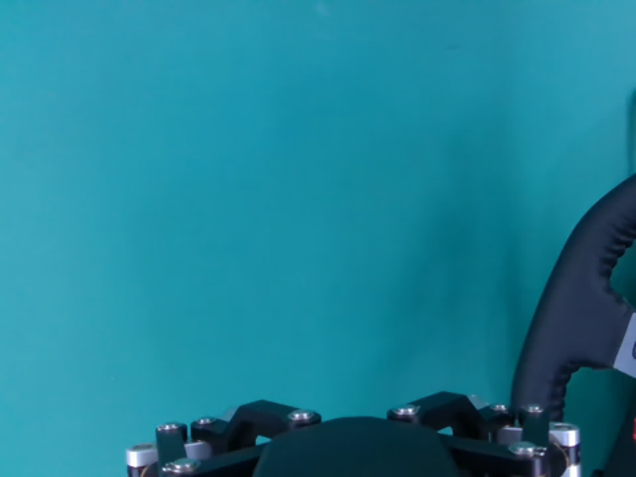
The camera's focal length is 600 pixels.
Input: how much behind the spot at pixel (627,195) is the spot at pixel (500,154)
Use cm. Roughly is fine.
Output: by 11 cm
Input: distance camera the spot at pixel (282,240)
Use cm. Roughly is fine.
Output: That's 45 cm.
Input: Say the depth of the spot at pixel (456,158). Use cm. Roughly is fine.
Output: That's 44 cm.
